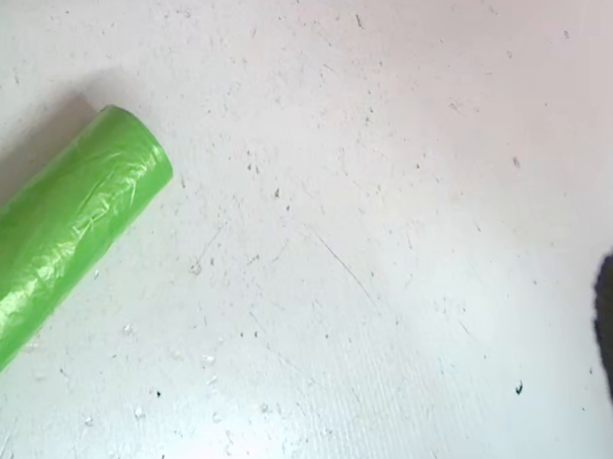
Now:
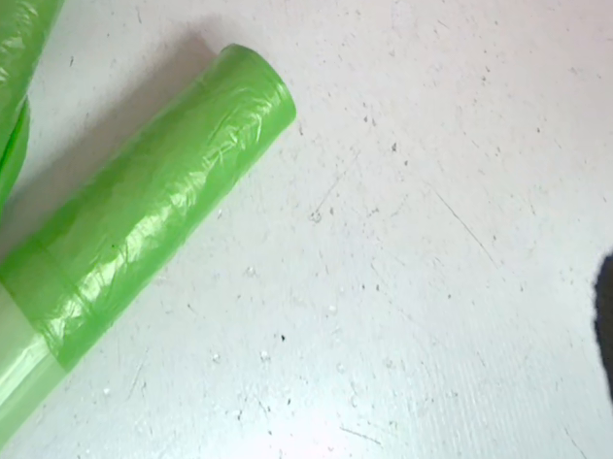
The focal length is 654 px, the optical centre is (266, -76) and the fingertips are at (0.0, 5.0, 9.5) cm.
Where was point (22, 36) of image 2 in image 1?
out of view
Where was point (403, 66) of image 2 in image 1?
[288, 112]
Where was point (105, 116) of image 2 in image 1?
out of view
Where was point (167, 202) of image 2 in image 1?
[33, 275]
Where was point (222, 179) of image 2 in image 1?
[93, 246]
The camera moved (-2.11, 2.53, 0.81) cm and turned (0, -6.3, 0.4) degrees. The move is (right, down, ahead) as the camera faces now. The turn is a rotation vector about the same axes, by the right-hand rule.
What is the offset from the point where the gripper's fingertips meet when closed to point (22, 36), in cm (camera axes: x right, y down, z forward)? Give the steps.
In image 1: out of view, so can't triangulate
Estimated depth ~ 22.9 cm
Right of the camera ~ -8.6 cm
Down from the camera ~ 3.7 cm
Offset = (right, down, depth) - fingertips = (-8.6, 3.7, 22.9) - (0.0, 5.0, 9.5) = (-8.6, -1.3, 13.4) cm
If I closed now, would that point be between the fingertips? no
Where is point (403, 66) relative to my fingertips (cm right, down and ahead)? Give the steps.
In image 1: (288, 112)
Lens distortion: small, but non-square pixels can throw off triangulation
Estimated depth ~ 34.7 cm
Right of the camera ~ 7.3 cm
Down from the camera ~ 7.1 cm
Offset = (right, down, depth) - fingertips = (7.3, 7.1, 34.7) - (0.0, 5.0, 9.5) = (7.3, 2.1, 25.2) cm
If I closed now, would that point be between the fingertips? no
